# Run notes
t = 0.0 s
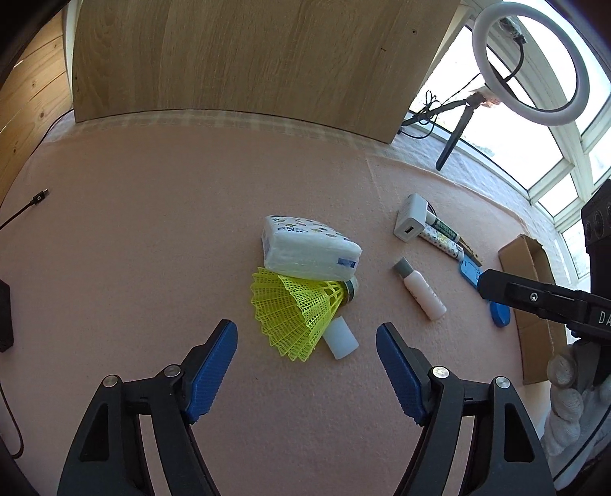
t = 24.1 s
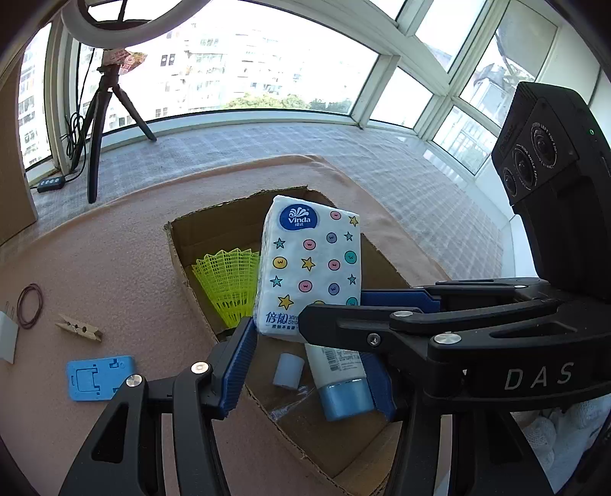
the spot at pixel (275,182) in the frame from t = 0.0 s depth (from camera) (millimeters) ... 234
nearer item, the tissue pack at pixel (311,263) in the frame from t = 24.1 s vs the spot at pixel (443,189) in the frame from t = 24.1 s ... tissue pack at pixel (311,263) in the frame from t = 24.1 s
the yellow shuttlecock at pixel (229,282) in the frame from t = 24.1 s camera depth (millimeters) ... 173
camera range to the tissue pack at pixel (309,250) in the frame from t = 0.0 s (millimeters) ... 132
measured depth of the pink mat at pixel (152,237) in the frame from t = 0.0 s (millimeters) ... 169
